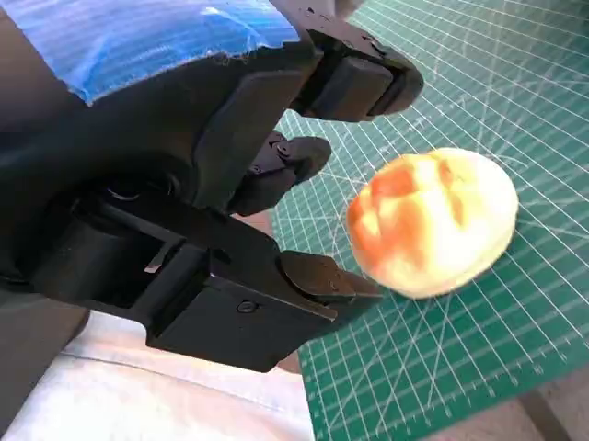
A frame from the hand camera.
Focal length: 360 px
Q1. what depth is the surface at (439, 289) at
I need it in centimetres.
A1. 15.9 cm

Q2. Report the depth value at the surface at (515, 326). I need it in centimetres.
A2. 14.8 cm

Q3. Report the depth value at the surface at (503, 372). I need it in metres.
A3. 0.142 m

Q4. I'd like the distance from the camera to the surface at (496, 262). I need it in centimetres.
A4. 16.6 cm

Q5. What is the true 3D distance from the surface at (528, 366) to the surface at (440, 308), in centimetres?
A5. 4.3 cm

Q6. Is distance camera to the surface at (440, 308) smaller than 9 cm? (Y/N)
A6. N

